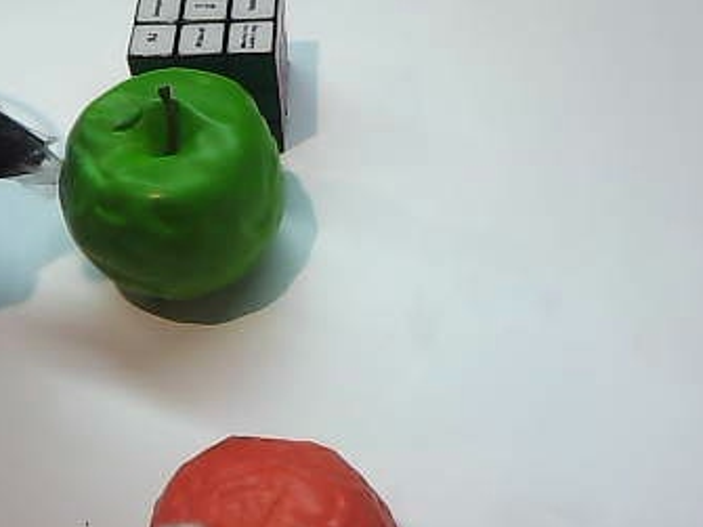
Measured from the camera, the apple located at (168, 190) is 11.8 inches away.
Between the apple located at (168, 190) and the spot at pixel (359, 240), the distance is 3.7 inches.
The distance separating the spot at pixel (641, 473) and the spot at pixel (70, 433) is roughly 7.4 inches.
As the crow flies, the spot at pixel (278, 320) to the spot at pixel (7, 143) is 4.6 inches.
